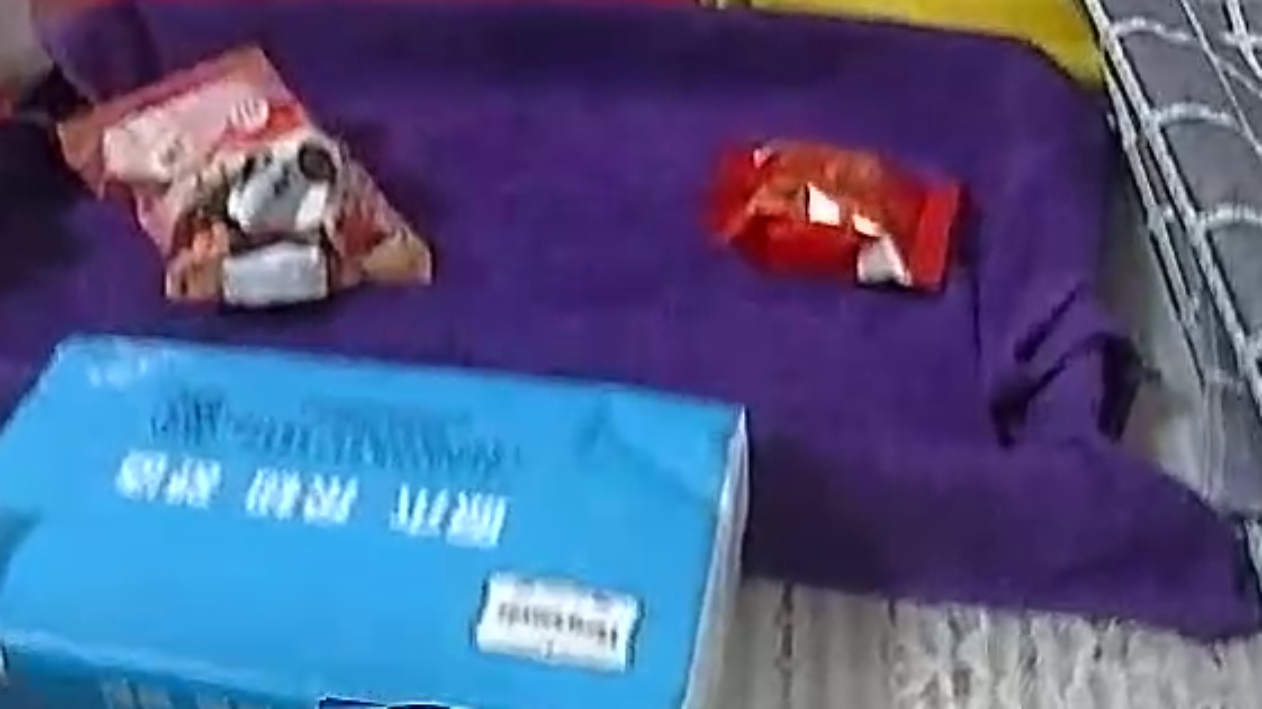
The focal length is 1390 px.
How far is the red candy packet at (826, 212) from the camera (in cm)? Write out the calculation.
Physical size: about 7.2 cm
Opposite edges: (709, 195), (961, 232)
Size in the image = sqrt((961 - 709)^2 + (232 - 195)^2) = 255 px
Distance from the camera = focal length * physical size / size in the image = 1390 * 7.2 / 255 = 39.2 cm
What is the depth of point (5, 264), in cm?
39.9
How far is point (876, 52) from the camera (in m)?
0.422
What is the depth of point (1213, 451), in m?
0.315
